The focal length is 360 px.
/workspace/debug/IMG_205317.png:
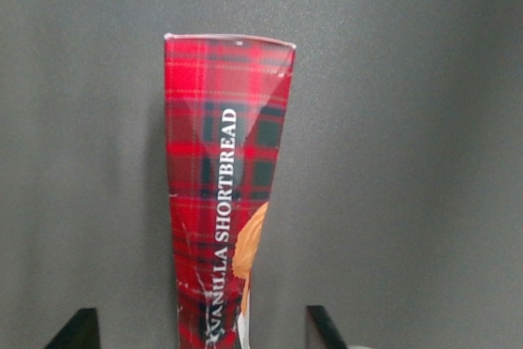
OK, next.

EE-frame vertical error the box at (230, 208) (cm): 6 up
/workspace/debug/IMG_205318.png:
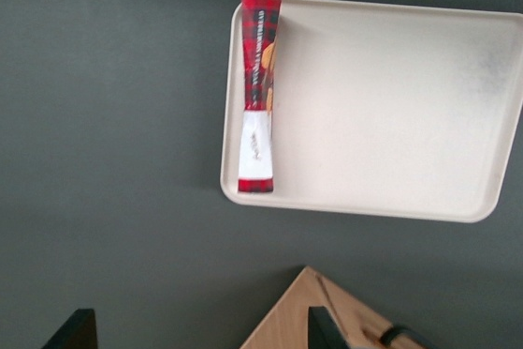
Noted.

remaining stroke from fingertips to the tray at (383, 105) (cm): 33
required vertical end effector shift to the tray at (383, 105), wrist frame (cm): 11 up
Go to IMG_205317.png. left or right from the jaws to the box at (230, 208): right
